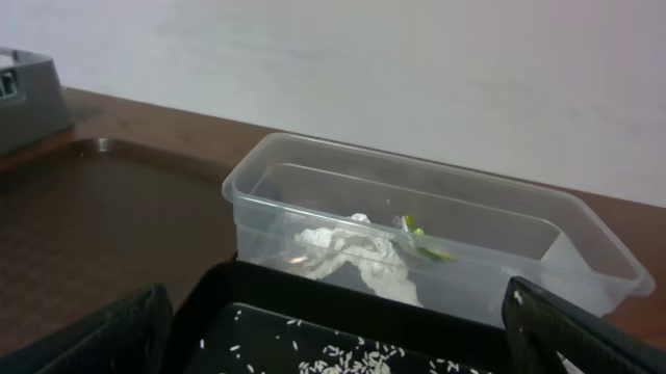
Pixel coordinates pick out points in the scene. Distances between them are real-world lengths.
Input: How far would I have to move to get from the spot at pixel 178,110 to the spot at pixel 583,304 in a straight line?
Output: 26.2 inches
Input: how far is it the spot at pixel 642,197 to the spot at pixel 81,272
Output: 31.2 inches
Input: is the spot at pixel 583,304 closer than 19 inches to the camera
Reply YES or NO.
Output: YES
Input: Is the spot at pixel 444,62 nearer to the camera than the spot at pixel 81,272, or the other way round?
Output: the spot at pixel 81,272
Input: What's nearer the camera in this picture, the spot at pixel 518,190 or the spot at pixel 642,197?
Output: the spot at pixel 518,190
Input: How far does the camera sit from the spot at pixel 29,264?
Output: 11.3 inches
Input: Let me know the depth of the spot at pixel 178,110.
Output: 25.5 inches
